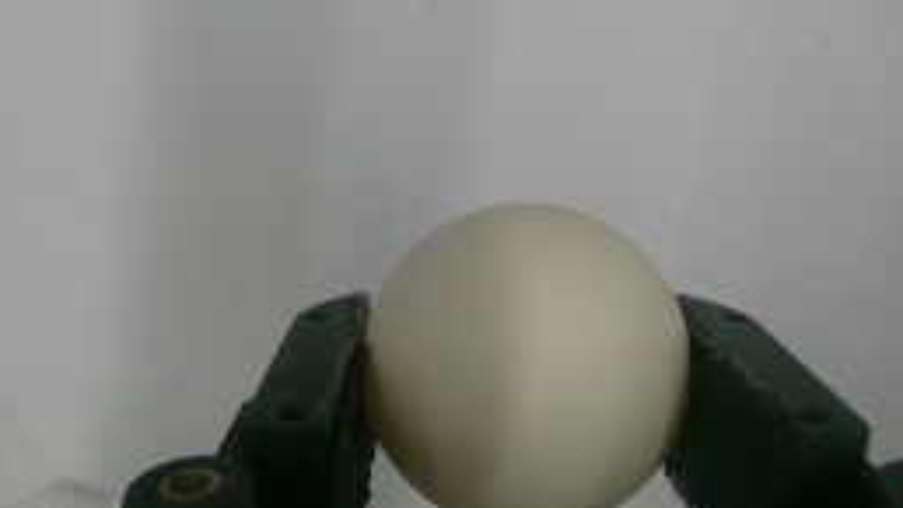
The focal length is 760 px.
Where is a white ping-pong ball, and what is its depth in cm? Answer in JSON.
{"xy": [526, 387], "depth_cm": 7.4}
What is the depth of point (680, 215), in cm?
25.2
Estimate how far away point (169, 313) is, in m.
0.29
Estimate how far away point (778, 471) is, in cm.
6.4
